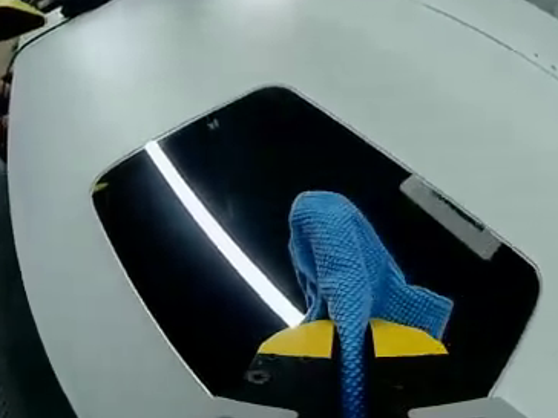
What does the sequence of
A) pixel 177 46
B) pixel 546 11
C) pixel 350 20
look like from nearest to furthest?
1. pixel 177 46
2. pixel 350 20
3. pixel 546 11

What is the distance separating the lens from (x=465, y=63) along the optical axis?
0.918ft

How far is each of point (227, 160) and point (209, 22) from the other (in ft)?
0.76

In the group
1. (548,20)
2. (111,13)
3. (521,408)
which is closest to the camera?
(521,408)

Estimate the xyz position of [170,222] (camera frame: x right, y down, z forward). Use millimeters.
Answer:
(-56, 8, 161)

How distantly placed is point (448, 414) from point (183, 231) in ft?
0.45

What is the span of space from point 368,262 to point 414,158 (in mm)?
109

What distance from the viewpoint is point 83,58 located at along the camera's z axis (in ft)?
0.94

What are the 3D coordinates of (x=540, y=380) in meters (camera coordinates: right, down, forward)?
(0.121, 0.091, 0.103)

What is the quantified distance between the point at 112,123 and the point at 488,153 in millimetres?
278

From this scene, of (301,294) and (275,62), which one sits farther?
(275,62)

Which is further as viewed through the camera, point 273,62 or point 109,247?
point 273,62

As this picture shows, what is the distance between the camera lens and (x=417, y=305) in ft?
0.37

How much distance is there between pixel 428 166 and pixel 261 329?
14.0 centimetres

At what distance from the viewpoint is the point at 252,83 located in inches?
9.42

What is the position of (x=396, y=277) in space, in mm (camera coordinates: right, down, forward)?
(44, 27, 117)

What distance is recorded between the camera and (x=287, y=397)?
70 millimetres

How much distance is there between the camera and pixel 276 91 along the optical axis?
0.751ft

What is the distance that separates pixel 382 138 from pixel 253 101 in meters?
0.09

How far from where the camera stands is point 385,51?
0.918 feet

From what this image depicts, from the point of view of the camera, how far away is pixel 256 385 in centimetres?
7.5

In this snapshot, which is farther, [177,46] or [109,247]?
[177,46]

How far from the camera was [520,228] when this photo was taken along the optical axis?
15.7cm
